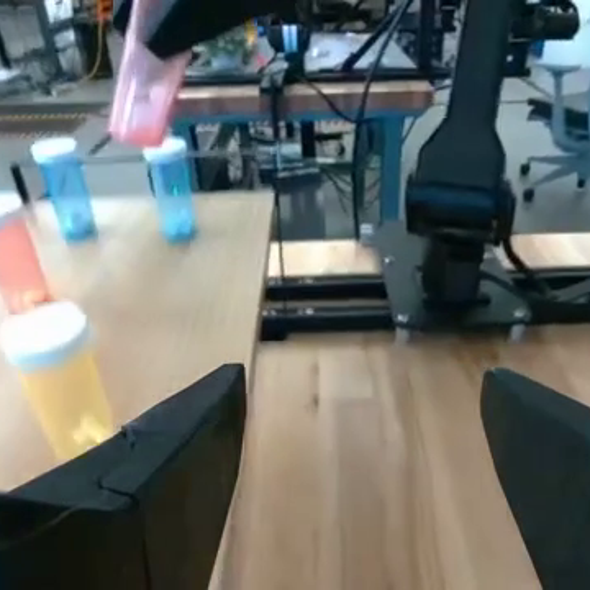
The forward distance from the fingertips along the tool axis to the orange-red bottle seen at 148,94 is 7.2 in.
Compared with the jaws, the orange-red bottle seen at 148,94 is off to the left.
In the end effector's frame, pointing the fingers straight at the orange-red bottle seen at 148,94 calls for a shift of 3.9 in left and 2.4 in up.
